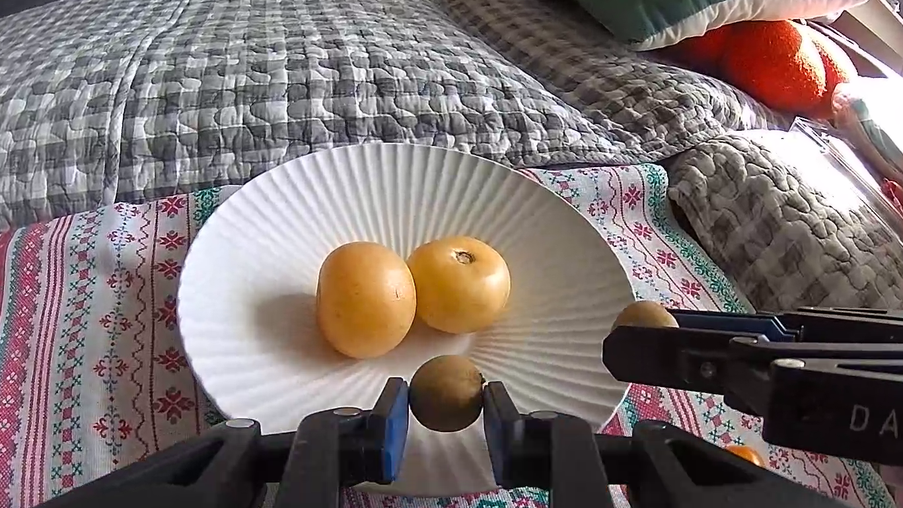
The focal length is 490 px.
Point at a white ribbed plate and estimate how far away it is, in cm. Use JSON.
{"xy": [262, 361], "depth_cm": 18.9}
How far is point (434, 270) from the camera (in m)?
0.223
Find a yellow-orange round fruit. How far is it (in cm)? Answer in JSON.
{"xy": [365, 289], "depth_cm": 19.7}
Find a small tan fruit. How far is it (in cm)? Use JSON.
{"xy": [446, 385], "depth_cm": 15.3}
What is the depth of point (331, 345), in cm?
21.8
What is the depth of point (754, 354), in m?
0.105
